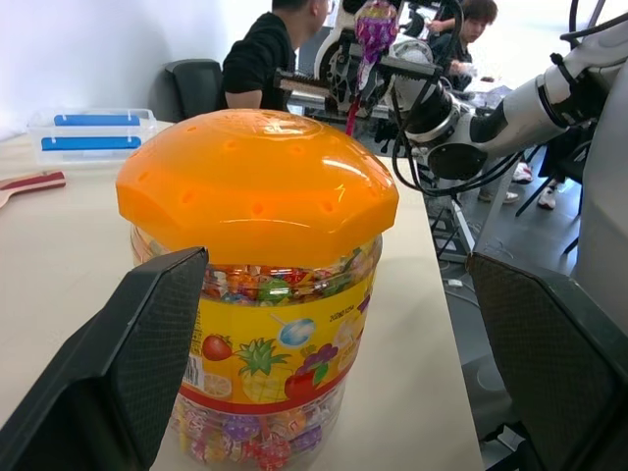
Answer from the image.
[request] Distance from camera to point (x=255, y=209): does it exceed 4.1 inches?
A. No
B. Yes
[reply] B.
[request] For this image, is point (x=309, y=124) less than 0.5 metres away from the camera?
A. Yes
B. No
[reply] A.
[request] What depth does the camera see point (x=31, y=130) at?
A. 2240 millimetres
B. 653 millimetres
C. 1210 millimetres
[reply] B.
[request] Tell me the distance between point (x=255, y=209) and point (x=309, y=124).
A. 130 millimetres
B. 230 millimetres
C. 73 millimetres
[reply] C.
